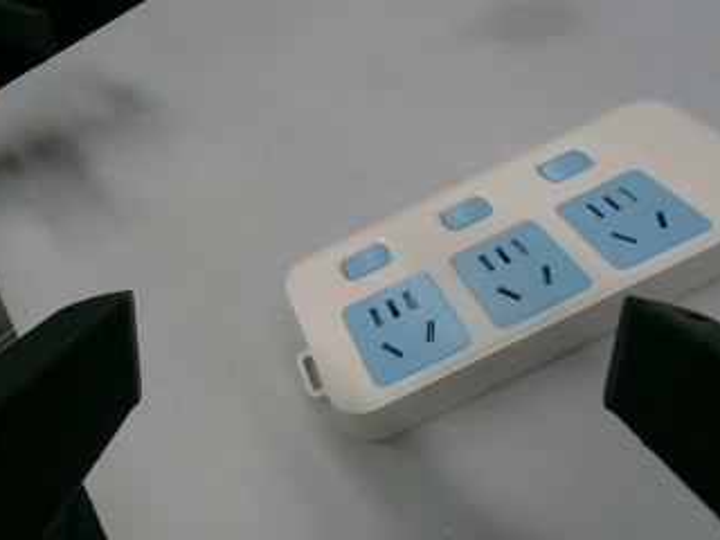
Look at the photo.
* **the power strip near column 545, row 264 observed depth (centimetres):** 16.6
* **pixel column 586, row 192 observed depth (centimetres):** 18.0
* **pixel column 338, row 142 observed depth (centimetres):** 27.8
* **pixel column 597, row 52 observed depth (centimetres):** 26.9
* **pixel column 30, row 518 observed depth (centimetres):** 5.7
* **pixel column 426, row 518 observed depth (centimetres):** 15.5
